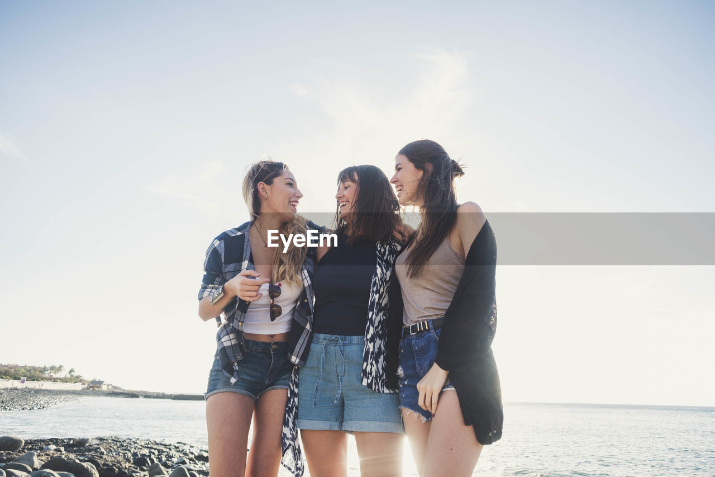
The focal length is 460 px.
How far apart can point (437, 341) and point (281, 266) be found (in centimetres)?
154

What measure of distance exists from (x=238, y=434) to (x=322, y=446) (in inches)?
24.5

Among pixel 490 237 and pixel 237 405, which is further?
pixel 237 405

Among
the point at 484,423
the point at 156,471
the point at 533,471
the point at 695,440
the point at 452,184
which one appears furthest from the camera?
the point at 695,440

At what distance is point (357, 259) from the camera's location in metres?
3.73

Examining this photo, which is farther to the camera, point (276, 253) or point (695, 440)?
point (695, 440)

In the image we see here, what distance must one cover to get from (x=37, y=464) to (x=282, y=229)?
25.6 ft

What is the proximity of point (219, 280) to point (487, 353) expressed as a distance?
88.1 inches

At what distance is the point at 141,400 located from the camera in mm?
75875

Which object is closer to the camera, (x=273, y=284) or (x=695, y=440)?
(x=273, y=284)

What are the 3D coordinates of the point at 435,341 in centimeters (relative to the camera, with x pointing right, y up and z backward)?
(49, -64, -289)

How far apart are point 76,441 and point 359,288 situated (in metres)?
13.1

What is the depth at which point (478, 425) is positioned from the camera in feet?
8.46

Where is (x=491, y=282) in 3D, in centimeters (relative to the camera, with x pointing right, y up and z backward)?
(80, -26, -276)

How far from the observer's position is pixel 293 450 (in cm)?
346

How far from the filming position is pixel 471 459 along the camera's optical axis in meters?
2.59

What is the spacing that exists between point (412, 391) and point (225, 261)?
1877mm

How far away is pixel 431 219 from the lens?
10.4ft

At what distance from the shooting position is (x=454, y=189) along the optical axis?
3318 millimetres

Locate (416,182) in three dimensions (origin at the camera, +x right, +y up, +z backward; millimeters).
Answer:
(436, 414, -3422)

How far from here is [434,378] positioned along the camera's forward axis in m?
2.72

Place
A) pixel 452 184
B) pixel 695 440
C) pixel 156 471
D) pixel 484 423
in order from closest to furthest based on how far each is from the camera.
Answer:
pixel 484 423 < pixel 452 184 < pixel 156 471 < pixel 695 440

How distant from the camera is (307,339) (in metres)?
3.52
